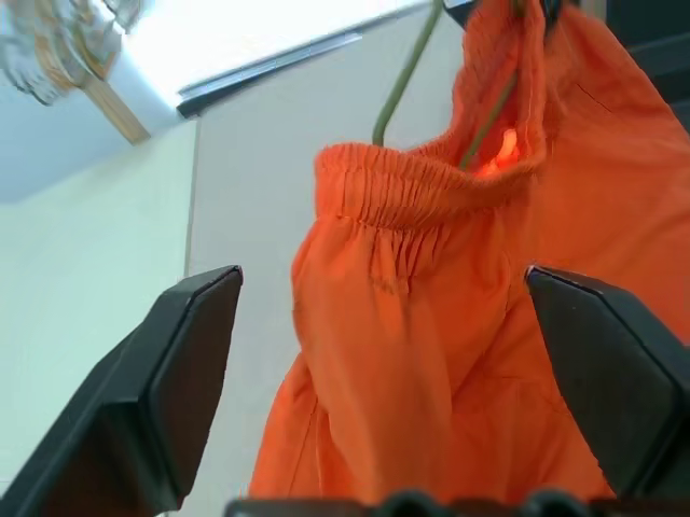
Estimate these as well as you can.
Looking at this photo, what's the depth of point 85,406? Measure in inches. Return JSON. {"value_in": 2.4}
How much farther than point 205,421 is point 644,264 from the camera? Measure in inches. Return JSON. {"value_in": 7.3}
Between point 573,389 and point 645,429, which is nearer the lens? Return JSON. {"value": "point 645,429"}
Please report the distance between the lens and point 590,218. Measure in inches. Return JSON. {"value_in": 11.3}
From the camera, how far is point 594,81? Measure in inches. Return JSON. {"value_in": 12.2}
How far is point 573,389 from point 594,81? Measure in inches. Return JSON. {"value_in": 12.0}
